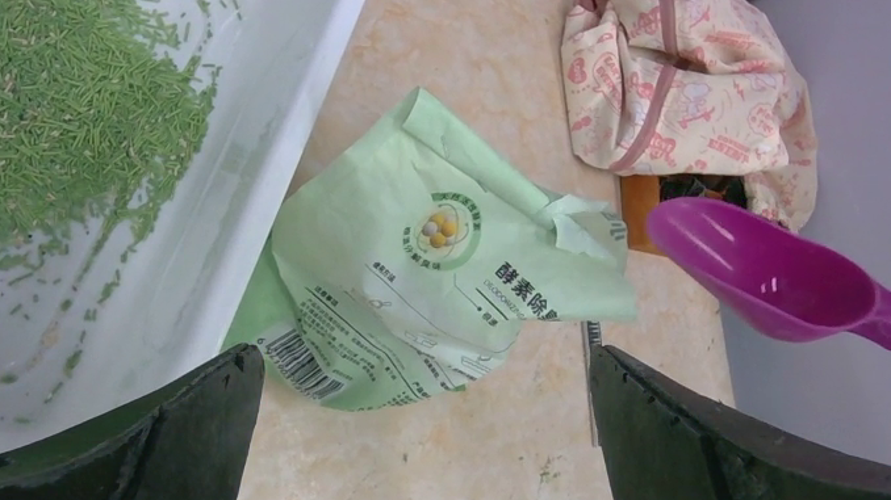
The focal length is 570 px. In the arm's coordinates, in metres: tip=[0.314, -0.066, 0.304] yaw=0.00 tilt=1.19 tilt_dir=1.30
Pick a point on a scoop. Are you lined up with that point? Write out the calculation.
Scoop: pixel (799, 291)
Where the gripper would land if lowered vertically: (184, 397)
Offset right in the picture ≈ 0.256 m
Offset up in the picture ≈ 0.055 m
Picture right, in the arm's axes = (cos(yaw), sin(yaw)) = (cos(0.00), sin(0.00)) = (1.000, 0.000)
Picture up, in the arm's axes = (-sin(yaw), cos(yaw)) = (0.000, 1.000)
Move = offset right · picture right + offset up · picture up = 0.256 · (1.000, 0.000) + 0.055 · (0.000, 1.000) = (0.256, 0.055) m
New position = tip + move = (0.314, -0.066) + (0.256, 0.055) = (0.570, -0.011) m
Length of the move = √(0.256² + 0.055²) = 0.262 m
Lined up (within 0.02 m)? 0.262 ≥ 0.02, so no
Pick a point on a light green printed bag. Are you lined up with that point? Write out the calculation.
Light green printed bag: pixel (425, 252)
Where the gripper would land if lowered vertically: (184, 397)
Offset right in the picture ≈ 0.093 m
Offset up in the picture ≈ 0.081 m
Picture right, in the arm's axes = (cos(yaw), sin(yaw)) = (cos(0.00), sin(0.00)) = (1.000, 0.000)
Picture up, in the arm's axes = (-sin(yaw), cos(yaw)) = (0.000, 1.000)
Move = offset right · picture right + offset up · picture up = 0.093 · (1.000, 0.000) + 0.081 · (0.000, 1.000) = (0.093, 0.081) m
New position = tip + move = (0.314, -0.066) + (0.093, 0.081) = (0.407, 0.015) m
Length of the move = √(0.093² + 0.081²) = 0.123 m
Lined up (within 0.02 m)? 0.123 ≥ 0.02, so no
